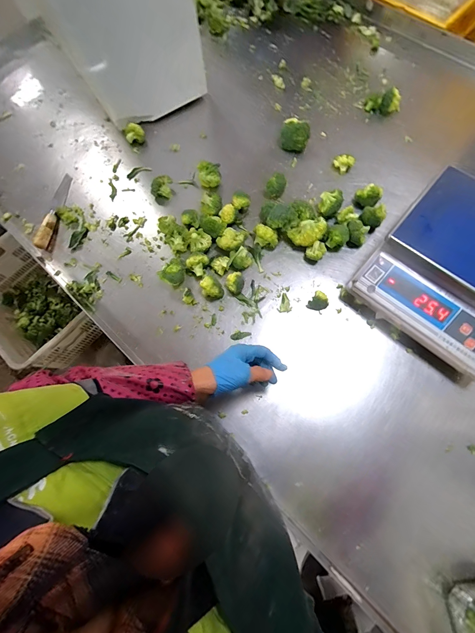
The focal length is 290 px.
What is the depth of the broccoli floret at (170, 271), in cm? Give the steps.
Edge pixels: (182, 260), (164, 282)
Real size ~ 5.8 cm
Size in the image = sqrt((182 - 164)**2 + (282 - 260)**2) = 28 px
Distance from the camera = focal length * real size / size in the image = 290 * 5.8 / 28 = 60.1 cm
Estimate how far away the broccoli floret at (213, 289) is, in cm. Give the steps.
Edge pixels: (211, 275), (211, 301)
Real size ~ 5.3 cm
Size in the image = 301 - 275 = 26 px
Distance from the camera = focal length * real size / size in the image = 290 * 5.3 / 26 = 59.1 cm
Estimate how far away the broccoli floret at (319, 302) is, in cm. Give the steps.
Edge pixels: (323, 292), (311, 309)
Real size ~ 4.3 cm
Size in the image = sqrt((323 - 311)**2 + (309 - 292)**2) = 21 px
Distance from the camera = focal length * real size / size in the image = 290 * 4.3 / 21 = 59.4 cm
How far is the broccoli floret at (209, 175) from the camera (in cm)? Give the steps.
Edge pixels: (208, 161), (208, 190)
Real size ~ 6.7 cm
Size in the image = 190 - 161 = 29 px
Distance from the camera = focal length * real size / size in the image = 290 * 6.7 / 29 = 67.0 cm
